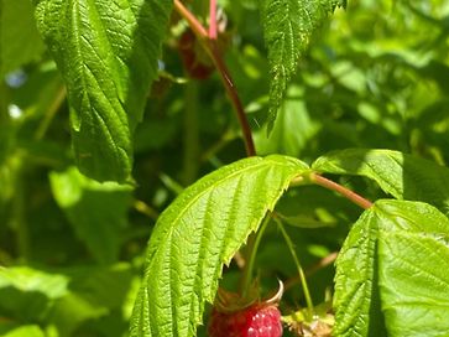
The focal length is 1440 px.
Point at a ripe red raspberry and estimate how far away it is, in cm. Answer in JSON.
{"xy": [246, 336], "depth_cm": 34.8}
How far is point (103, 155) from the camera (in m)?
0.346
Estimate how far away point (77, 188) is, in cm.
53.2
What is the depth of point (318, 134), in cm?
50.4
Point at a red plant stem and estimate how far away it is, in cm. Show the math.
Pixel: (340, 190)
Edge pixels: (309, 175), (371, 206)
Apparent size = √((371 − 309)² + (206 − 175)²) = 69 px
True size ≈ 1.6 cm
Distance from the camera = focal length × true size / apparent size = 1440 × 1.6 / 69 = 33.4 cm
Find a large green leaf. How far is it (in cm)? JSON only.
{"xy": [189, 285], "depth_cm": 31.6}
